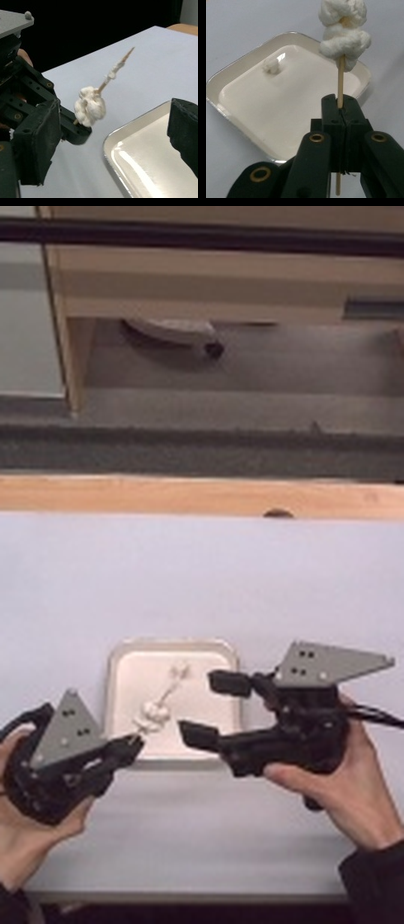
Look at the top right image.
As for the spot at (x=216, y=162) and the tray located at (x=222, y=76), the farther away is the tray located at (x=222, y=76).
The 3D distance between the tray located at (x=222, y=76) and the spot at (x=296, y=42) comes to 4.4 inches.
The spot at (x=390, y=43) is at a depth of 10.3 inches.
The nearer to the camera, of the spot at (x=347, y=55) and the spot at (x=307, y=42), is the spot at (x=347, y=55).
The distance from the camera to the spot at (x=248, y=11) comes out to 13.5 inches.
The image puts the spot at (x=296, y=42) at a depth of 10.5 inches.
